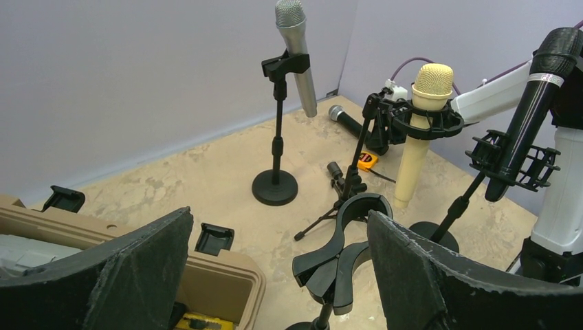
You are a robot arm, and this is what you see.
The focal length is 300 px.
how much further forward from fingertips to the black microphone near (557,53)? 269 mm
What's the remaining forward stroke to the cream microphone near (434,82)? 244 mm
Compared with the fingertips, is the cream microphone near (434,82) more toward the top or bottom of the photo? top
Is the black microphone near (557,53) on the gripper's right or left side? right
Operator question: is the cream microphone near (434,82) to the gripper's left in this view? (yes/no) no
